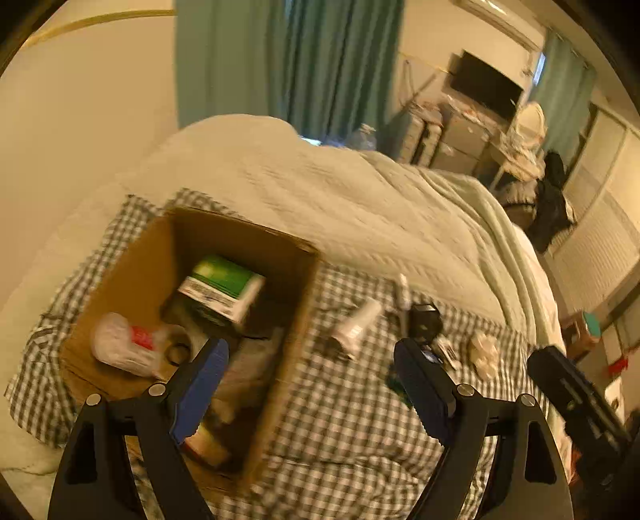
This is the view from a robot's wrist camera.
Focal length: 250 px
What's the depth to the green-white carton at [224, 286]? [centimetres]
31 cm from the camera.
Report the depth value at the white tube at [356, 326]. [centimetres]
Its depth is about 35 cm.
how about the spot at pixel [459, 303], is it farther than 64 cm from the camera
No
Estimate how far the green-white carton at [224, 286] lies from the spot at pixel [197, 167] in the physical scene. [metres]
Looks like 0.37 m.
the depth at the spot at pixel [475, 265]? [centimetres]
I'd say 50 cm.
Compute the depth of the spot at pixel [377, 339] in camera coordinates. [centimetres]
37 cm, roughly.
